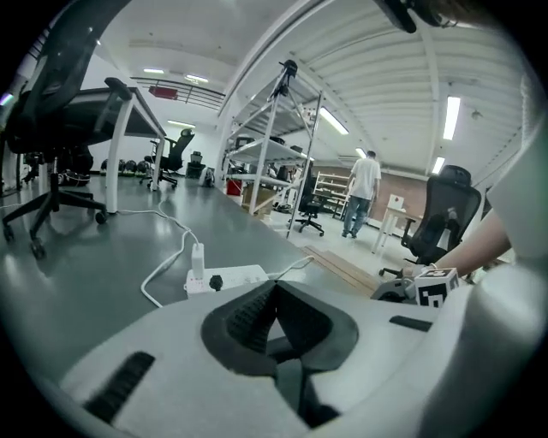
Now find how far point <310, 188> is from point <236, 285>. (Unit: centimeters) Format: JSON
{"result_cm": 203.3}
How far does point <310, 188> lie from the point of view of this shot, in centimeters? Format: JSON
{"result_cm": 209.1}
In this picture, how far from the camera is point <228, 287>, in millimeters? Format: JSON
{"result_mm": 296}
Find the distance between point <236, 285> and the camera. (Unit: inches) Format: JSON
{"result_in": 12.2}
